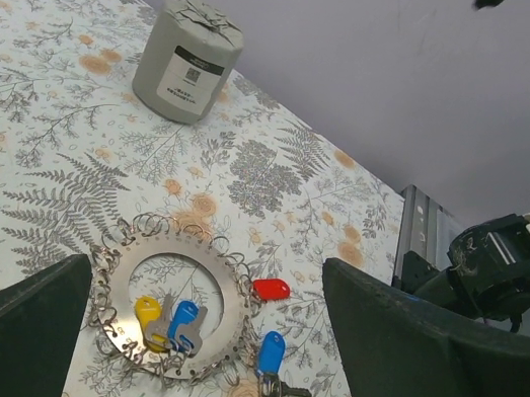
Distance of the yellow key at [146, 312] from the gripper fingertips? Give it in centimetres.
18.6 centimetres
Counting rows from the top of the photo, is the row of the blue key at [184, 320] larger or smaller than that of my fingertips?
larger
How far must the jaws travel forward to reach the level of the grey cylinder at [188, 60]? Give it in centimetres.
33.9 centimetres
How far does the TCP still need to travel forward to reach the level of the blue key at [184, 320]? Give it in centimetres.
6.3 centimetres
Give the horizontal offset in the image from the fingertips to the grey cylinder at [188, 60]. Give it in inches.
0.9 inches left
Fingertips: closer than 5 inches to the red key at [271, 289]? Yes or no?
no
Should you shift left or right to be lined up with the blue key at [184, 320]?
left
